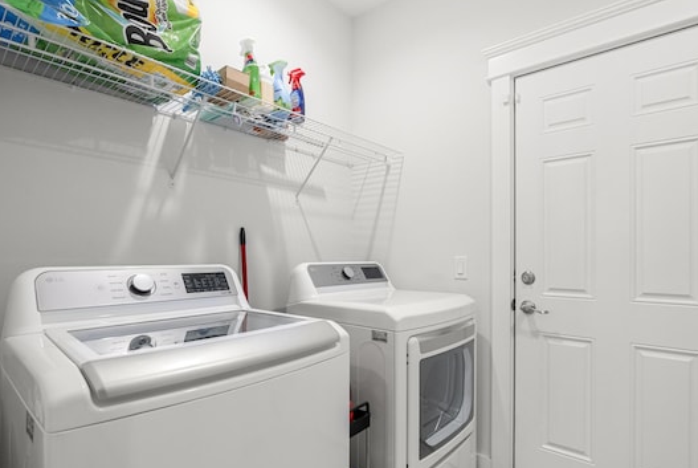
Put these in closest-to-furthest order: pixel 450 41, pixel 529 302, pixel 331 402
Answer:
pixel 331 402
pixel 529 302
pixel 450 41

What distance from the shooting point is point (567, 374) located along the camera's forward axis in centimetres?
171

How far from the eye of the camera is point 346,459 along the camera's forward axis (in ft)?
3.96

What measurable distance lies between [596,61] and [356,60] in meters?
1.47

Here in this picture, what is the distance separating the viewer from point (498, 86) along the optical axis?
1.95m

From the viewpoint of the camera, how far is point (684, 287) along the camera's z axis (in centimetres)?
146

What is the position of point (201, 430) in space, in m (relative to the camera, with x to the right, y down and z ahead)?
(-0.32, 0.42, 0.84)

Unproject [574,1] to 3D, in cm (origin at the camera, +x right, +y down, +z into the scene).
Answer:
(102, -105, 177)

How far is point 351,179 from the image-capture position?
2.59m

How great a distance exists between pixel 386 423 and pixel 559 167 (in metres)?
1.36

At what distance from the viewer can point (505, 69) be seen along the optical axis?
1.93 m

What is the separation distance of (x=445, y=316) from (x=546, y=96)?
1.15 meters

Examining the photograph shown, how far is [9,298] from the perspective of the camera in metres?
1.12

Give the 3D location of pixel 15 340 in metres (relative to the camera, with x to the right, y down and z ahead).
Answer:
(-0.82, 0.26, 0.98)

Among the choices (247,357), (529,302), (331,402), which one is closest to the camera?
(247,357)

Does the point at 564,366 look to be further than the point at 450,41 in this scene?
No

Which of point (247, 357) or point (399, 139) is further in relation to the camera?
point (399, 139)

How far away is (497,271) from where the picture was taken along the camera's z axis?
1912 mm

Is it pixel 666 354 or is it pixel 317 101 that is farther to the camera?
pixel 317 101

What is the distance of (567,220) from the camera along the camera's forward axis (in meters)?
1.75

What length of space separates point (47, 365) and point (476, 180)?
1862 mm

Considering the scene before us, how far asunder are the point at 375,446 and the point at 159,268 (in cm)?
103

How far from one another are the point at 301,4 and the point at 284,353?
210 cm
